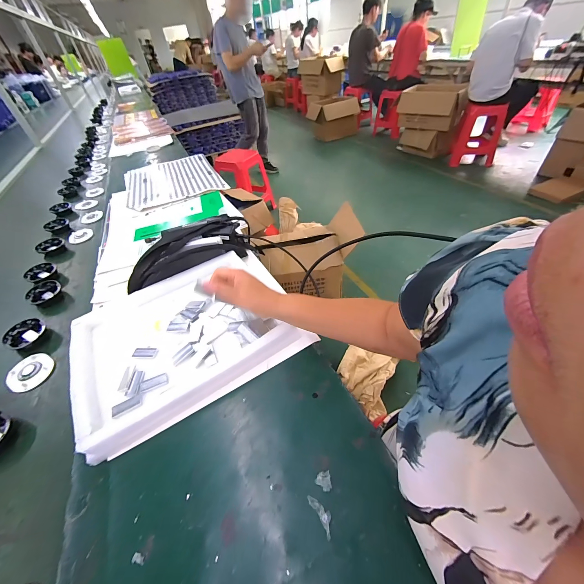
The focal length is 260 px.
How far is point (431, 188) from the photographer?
219.8 cm

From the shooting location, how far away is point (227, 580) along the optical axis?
275 millimetres

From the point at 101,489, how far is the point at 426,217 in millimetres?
2303

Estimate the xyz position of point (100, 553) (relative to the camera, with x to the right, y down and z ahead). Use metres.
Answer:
(-0.225, 0.307, 0.304)

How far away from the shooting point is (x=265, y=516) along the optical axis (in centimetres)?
31.0

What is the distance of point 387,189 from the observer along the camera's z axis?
229.2 cm

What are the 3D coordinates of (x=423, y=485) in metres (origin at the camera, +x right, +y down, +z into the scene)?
(0.102, 0.149, 0.200)

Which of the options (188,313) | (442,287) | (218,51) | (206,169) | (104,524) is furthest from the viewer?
(218,51)

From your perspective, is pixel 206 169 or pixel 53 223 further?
pixel 206 169

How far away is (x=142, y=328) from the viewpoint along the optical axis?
1.679 ft

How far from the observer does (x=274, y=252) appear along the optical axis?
1.318m

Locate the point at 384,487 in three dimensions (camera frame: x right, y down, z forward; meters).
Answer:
(0.111, 0.236, 0.312)

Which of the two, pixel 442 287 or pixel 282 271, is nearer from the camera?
pixel 442 287

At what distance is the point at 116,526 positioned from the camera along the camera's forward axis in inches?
12.62

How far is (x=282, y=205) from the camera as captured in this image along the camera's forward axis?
1688mm

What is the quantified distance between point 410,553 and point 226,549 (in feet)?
0.660

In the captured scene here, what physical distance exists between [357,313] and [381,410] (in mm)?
799

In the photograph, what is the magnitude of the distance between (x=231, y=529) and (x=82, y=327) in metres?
0.448

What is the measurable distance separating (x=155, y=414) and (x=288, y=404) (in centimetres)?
19.5

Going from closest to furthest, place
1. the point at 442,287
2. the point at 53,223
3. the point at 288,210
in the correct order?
the point at 442,287 → the point at 53,223 → the point at 288,210

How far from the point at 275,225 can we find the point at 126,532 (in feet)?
5.277

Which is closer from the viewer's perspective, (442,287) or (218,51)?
(442,287)

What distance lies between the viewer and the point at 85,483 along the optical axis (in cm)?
35.3
